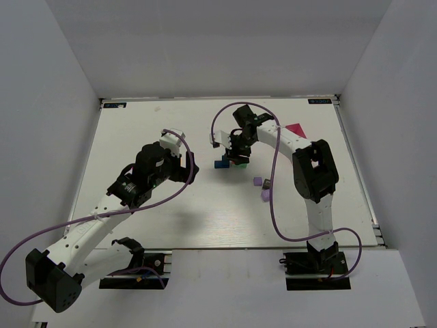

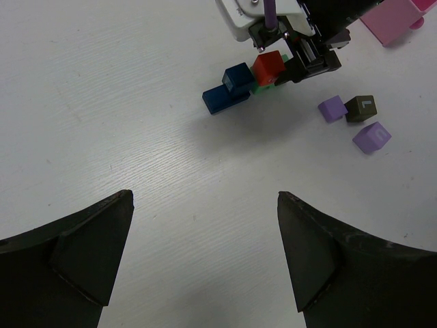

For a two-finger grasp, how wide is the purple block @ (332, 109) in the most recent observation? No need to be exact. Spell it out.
Thirty-two millimetres

